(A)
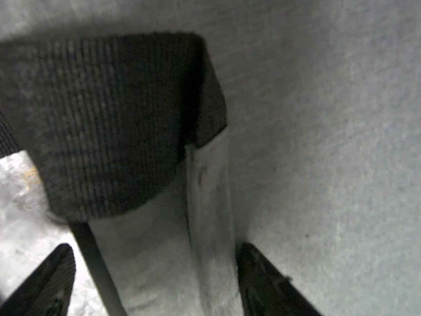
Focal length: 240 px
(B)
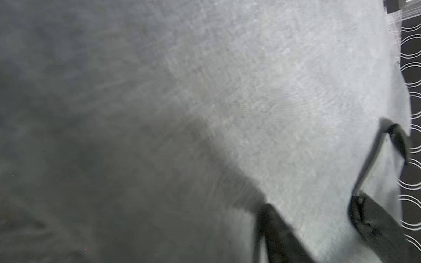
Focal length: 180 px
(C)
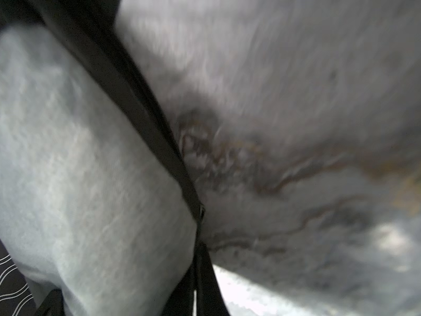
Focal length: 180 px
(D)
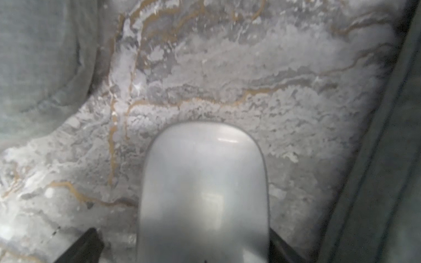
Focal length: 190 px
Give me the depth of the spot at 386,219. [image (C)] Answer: Estimated at 5.4 cm.
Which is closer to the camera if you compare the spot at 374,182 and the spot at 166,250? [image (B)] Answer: It looks like the spot at 166,250 is nearer.
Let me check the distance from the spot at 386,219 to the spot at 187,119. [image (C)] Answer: About 6.9 cm apart.
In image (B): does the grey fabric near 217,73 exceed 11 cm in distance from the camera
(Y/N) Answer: N.
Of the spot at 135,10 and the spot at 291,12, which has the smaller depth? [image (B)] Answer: Should be the spot at 135,10.
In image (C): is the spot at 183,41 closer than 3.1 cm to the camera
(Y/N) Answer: N.
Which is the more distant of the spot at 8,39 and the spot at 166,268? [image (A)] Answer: The spot at 166,268, I'd say.
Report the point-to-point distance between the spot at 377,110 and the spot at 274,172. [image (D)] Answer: That's roughly 5.9 cm.
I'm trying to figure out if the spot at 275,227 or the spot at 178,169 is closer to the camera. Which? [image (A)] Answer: That's the spot at 178,169.
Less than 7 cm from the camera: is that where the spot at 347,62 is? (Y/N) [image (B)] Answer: N.
